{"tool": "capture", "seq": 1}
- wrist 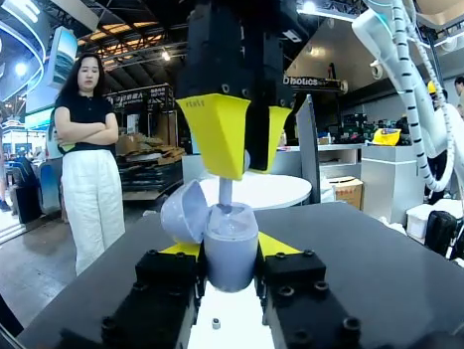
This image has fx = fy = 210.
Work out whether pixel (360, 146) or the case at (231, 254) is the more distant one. That would be pixel (360, 146).
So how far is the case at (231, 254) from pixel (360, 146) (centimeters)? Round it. About 272 centimetres.
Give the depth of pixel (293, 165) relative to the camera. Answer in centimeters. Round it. Looks like 137 centimetres.
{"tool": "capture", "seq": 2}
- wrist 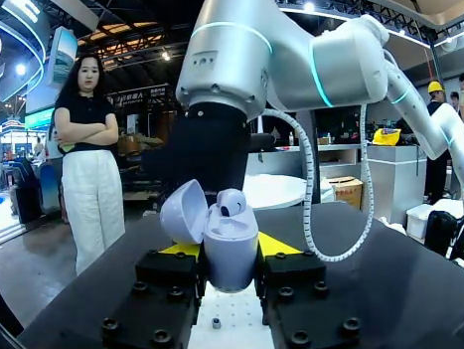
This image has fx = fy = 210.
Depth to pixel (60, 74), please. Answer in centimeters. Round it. 206 centimetres or so.
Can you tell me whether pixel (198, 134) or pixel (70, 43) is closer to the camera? Pixel (198, 134).
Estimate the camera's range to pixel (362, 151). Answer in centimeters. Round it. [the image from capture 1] Depth: 205 centimetres.
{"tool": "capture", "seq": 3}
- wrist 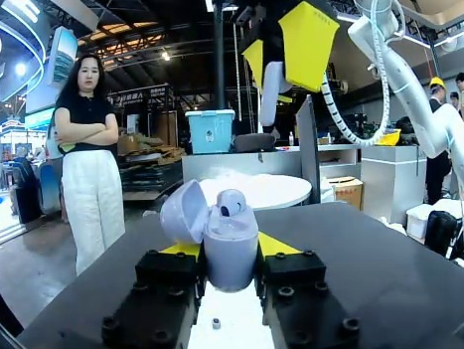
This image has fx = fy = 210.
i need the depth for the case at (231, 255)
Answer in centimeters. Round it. The case at (231, 255) sits about 9 centimetres away.
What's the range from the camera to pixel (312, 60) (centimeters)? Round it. 8 centimetres from the camera.
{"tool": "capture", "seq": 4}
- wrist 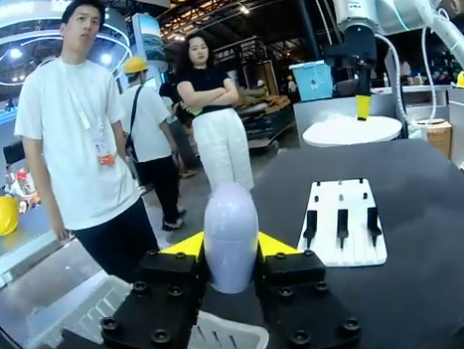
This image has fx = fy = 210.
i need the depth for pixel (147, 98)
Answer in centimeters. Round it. It's 144 centimetres away.
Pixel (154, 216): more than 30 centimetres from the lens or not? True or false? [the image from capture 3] true
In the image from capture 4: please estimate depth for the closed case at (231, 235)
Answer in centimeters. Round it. The camera is 9 centimetres from the closed case at (231, 235).
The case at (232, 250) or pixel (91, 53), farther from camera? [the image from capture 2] Pixel (91, 53) is deeper.
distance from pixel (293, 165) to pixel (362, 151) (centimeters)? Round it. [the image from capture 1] Approximately 129 centimetres.
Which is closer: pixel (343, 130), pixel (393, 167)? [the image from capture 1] It's pixel (393, 167).
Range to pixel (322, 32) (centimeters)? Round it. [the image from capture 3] Roughly 8 centimetres from the viewpoint.
